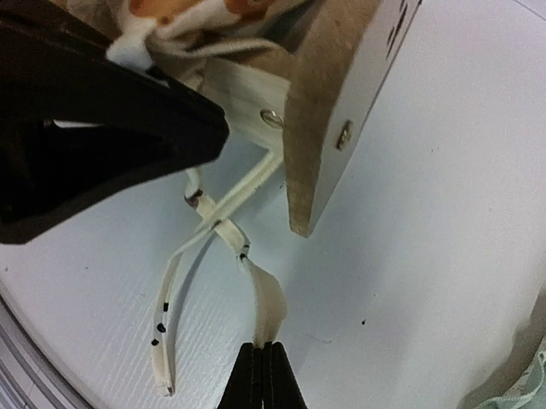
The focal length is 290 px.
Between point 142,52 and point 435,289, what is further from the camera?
point 435,289

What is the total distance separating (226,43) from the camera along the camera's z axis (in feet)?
0.262

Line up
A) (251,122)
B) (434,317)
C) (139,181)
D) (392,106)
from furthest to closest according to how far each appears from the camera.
(392,106) → (434,317) → (251,122) → (139,181)

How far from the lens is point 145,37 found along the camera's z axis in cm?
6.5

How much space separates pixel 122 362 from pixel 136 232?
0.100 m

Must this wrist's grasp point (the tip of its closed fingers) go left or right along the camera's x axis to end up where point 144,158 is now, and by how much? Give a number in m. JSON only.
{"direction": "left", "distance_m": 0.038}

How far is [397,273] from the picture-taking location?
0.585ft

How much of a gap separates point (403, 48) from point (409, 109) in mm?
81

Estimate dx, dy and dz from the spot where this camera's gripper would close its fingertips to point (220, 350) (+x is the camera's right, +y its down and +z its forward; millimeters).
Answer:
(-30, 43, 81)

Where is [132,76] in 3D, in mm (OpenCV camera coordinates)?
(-34, -33, 64)

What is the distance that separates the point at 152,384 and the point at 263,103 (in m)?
0.193

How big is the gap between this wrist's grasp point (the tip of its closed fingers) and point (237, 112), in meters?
0.092

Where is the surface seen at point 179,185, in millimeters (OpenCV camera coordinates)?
(-66, -15, 215)

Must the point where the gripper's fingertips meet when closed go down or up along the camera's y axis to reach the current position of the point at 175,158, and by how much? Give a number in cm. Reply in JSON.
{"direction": "up", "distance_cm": 6.6}

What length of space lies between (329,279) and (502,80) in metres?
0.281

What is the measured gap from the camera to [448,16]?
25.9cm

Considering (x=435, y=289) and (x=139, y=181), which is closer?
(x=139, y=181)

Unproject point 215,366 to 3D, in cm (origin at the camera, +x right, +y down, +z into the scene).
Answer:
(-3.4, 10.6, 17.0)

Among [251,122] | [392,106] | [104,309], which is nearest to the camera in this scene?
[251,122]

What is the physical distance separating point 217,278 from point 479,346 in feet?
0.635

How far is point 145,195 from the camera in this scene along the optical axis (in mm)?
215

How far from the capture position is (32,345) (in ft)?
0.591

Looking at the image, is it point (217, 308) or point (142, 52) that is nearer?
point (142, 52)

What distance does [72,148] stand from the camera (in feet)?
0.280

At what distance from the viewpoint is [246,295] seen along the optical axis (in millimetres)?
185

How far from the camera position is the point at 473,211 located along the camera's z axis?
0.185m
